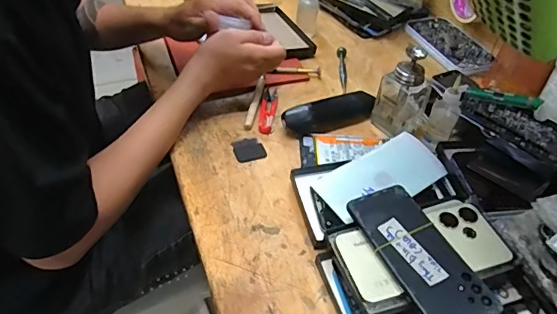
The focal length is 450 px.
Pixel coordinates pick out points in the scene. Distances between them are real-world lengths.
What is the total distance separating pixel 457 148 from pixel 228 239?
1.010 ft

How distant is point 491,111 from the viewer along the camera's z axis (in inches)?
23.98

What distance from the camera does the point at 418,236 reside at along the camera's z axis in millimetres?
454

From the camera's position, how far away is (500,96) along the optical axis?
0.618 m

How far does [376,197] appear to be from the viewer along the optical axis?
48.1 centimetres

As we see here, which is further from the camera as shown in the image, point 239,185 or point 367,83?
point 367,83

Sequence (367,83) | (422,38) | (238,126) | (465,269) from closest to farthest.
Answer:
(465,269) → (238,126) → (367,83) → (422,38)

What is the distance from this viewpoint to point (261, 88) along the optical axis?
66.8 cm

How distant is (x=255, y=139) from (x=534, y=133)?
356mm

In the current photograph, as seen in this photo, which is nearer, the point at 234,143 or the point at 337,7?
the point at 234,143

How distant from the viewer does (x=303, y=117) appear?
60.1 centimetres

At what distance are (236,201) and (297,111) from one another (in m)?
0.154

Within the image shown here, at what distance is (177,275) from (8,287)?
0.270 meters

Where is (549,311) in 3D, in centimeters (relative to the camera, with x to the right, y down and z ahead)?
(25.3, 14.3, 42.9)

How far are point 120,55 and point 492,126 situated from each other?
68.38 inches

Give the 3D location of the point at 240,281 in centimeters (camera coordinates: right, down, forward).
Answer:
(-3.8, 12.3, 45.5)

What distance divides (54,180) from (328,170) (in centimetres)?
29.7

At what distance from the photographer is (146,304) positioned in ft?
2.416

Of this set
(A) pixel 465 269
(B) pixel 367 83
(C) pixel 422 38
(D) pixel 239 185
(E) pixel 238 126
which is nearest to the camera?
(A) pixel 465 269

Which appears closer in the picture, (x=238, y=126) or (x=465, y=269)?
(x=465, y=269)

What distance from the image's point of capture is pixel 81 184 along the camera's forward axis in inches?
18.35

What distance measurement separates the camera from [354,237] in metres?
0.459

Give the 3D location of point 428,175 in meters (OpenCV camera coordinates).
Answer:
(0.182, 0.021, 0.547)
